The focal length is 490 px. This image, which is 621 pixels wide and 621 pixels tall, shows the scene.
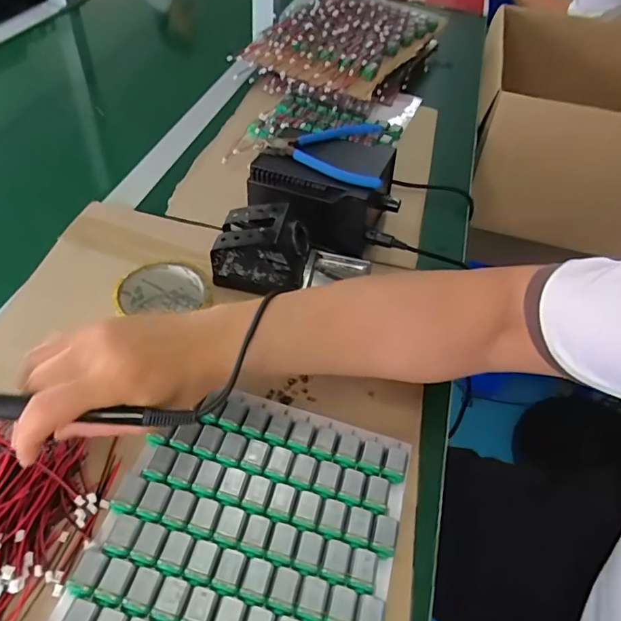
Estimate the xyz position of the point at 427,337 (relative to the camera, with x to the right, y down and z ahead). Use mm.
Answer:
(94, 22, 391)

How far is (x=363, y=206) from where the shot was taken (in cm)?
50.8

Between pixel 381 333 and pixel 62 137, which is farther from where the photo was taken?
pixel 62 137

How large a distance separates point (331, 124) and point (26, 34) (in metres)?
0.753

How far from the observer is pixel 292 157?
540 millimetres

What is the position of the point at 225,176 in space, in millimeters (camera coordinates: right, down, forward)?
(-113, -179, 649)

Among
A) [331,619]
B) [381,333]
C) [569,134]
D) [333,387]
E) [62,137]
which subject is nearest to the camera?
[331,619]

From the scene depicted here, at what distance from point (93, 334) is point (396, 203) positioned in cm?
36.1

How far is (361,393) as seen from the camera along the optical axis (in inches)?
17.47

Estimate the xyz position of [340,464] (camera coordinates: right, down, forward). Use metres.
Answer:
(0.024, 0.122, 0.387)

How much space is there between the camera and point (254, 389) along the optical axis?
1.435ft

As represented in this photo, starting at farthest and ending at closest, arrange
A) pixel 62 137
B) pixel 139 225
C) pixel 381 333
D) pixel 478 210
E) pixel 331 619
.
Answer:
pixel 62 137, pixel 478 210, pixel 139 225, pixel 381 333, pixel 331 619

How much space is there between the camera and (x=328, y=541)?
13.71 inches

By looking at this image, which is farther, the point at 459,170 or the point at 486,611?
the point at 459,170

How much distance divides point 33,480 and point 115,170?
3.830ft

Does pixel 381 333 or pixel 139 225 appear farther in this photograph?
pixel 139 225

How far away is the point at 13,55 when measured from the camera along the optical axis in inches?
41.41

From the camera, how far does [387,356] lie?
1.308 ft

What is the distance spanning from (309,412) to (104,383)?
18.2 cm

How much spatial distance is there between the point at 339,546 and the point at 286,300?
7.17 inches

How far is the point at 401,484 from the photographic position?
1.265 ft

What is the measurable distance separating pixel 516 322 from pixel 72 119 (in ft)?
3.975

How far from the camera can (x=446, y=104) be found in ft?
3.299
